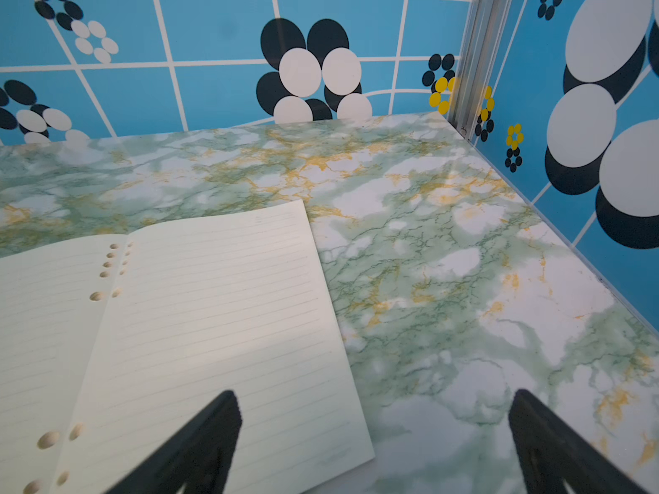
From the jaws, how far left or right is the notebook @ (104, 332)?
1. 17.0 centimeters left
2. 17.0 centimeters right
1
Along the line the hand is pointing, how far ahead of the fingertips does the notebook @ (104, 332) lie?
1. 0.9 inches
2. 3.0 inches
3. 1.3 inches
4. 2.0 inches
2
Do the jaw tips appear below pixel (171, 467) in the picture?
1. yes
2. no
2
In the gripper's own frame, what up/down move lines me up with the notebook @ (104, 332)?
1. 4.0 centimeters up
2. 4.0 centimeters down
2
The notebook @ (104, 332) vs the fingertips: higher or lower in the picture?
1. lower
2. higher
2
